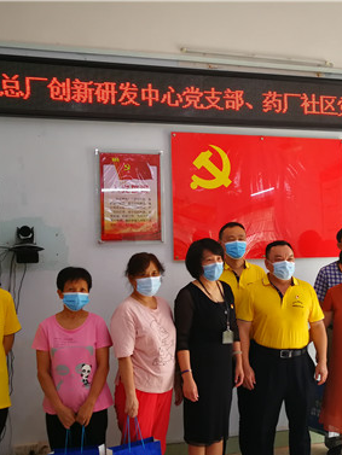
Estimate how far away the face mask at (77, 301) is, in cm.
300.0
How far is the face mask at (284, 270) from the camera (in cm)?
360.0
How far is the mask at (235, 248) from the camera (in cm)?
388.0
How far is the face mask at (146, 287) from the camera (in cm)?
318.0
